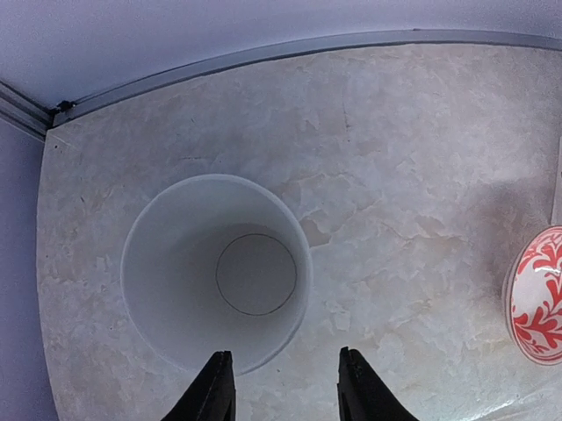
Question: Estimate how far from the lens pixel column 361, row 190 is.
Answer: About 26.9cm

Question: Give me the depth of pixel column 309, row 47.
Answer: About 31.5cm

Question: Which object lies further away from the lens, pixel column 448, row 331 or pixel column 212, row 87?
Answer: Pixel column 212, row 87

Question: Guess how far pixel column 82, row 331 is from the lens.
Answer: About 27.6cm

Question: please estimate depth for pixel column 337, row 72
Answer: About 29.7cm

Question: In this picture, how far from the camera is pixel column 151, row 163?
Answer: About 30.3cm

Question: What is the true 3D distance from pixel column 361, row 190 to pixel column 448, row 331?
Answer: About 15.0cm

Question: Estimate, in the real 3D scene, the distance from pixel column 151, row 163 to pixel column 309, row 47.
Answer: About 21.4cm

